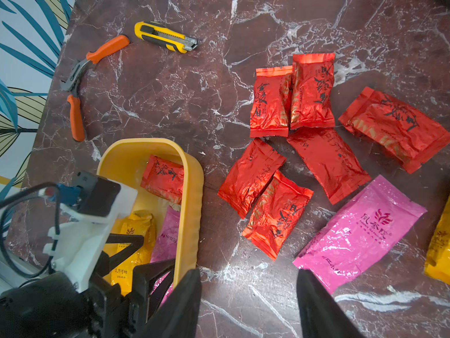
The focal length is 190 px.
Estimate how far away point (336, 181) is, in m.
0.237
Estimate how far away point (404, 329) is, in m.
0.213
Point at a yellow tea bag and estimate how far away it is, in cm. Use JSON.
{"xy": [139, 222], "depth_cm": 31.2}
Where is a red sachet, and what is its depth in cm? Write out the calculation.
Location: (411, 136)
Edge pixels: (384, 146), (412, 106)
Size in pixels = sqrt((412 - 384)^2 + (146 - 106)^2) = 49 px
Actual size: about 5.2 cm
Depth = focal length * actual size / size in pixels = 190 * 5.2 / 49 = 20.2 cm
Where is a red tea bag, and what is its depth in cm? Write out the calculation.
Location: (284, 199)
Edge pixels: (257, 246), (294, 182)
Size in pixels = sqrt((294 - 257)^2 + (246 - 182)^2) = 74 px
Actual size: about 9.3 cm
Depth = focal length * actual size / size in pixels = 190 * 9.3 / 74 = 23.9 cm
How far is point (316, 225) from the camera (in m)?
0.255
